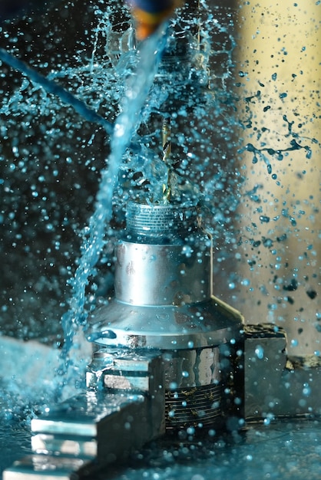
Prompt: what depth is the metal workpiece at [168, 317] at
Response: 65.3 centimetres

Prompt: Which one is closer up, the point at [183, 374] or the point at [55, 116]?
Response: the point at [183, 374]

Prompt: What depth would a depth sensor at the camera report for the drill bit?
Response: 67.5 centimetres

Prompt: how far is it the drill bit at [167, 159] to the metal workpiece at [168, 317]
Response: 8.0 centimetres

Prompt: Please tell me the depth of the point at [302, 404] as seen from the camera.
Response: 67.8 centimetres

